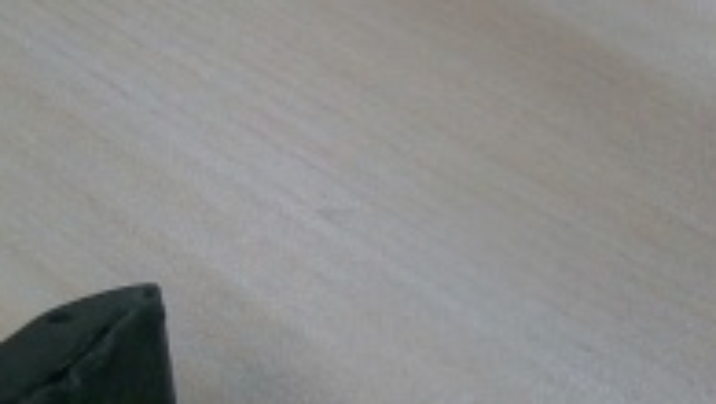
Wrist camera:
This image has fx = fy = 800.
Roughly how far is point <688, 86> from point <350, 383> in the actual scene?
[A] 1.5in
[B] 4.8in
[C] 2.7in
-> [C]
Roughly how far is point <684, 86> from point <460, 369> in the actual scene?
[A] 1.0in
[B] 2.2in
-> [B]
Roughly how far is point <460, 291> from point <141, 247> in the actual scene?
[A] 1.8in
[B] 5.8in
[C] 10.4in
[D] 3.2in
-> [A]
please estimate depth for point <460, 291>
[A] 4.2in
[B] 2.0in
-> [A]
